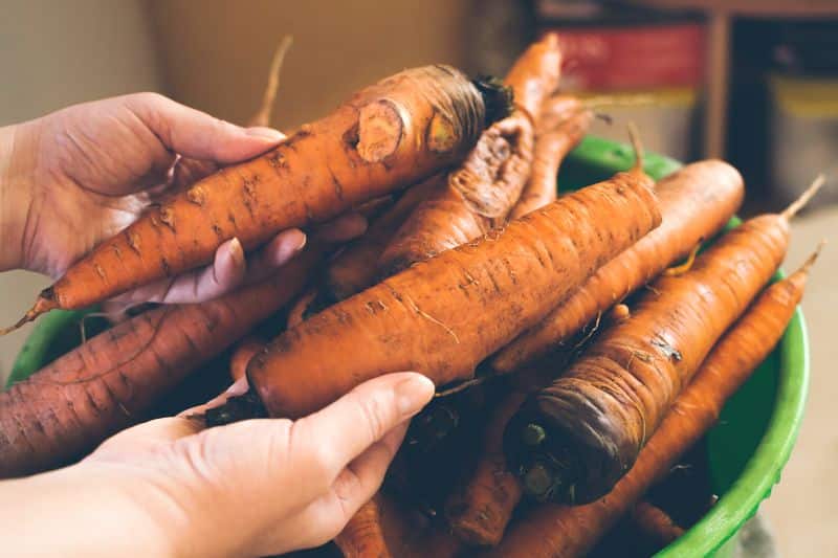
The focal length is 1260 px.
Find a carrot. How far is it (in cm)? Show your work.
Pixel: (293, 182)
Edges: (17, 325), (503, 90)
Apparent size = sqrt((503 - 17)**2 + (325 - 90)**2) = 540 px
Real size ~ 22.5 cm
Distance = focal length * real size / apparent size = 1260 * 22.5 / 540 = 52.5 cm
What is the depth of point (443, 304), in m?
0.473
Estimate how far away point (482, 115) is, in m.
0.542
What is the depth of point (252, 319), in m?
0.558
